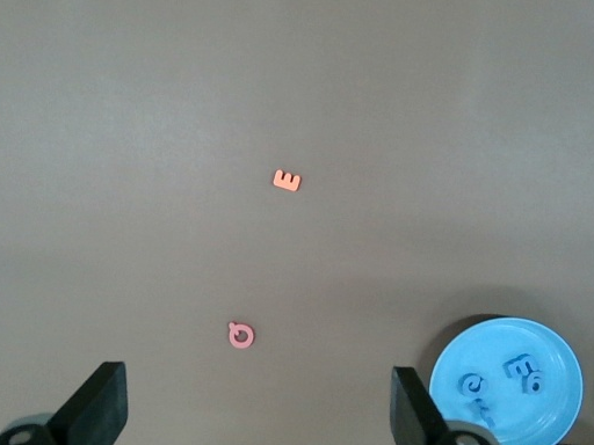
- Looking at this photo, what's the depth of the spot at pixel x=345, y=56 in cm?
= 56.9
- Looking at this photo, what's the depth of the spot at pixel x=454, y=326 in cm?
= 60.3
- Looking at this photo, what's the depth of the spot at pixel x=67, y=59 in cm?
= 56.9
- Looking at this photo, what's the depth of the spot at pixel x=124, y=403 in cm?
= 14.8
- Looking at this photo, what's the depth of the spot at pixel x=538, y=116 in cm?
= 57.7
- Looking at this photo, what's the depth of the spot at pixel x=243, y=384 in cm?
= 61.1
